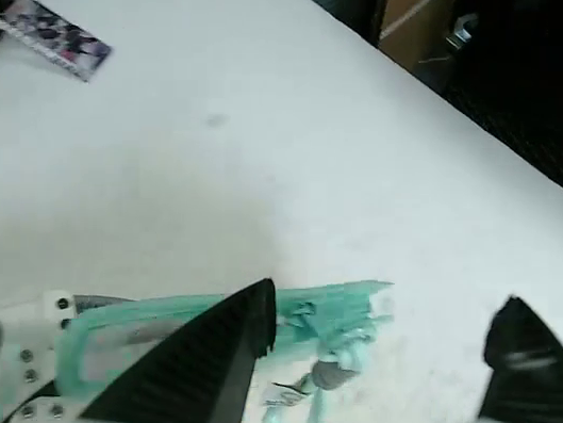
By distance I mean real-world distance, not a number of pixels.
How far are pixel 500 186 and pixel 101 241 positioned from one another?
382 mm

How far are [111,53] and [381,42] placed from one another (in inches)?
36.37

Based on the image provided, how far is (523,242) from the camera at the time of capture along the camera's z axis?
17.59 inches

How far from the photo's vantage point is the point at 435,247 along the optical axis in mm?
437

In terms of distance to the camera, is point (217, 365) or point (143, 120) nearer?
point (217, 365)

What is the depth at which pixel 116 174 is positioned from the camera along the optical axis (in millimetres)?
446

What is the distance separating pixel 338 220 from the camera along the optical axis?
17.45 inches

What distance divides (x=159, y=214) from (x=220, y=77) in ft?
0.571

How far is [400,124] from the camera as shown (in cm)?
50.7

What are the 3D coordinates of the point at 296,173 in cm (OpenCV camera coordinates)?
(1.5, -3.7, 46.5)

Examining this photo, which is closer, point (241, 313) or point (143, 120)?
point (241, 313)

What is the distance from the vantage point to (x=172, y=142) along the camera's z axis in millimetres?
469

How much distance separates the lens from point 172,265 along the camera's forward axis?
0.407 m

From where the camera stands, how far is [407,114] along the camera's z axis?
0.515 metres

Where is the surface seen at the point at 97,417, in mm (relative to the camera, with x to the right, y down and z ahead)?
(-31, 35, 83)

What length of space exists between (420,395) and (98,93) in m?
0.408

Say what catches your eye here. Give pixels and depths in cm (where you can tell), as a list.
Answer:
- table (165, 152): 46.2 cm
- pouch (154, 318)

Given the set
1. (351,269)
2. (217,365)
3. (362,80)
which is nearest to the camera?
(217,365)
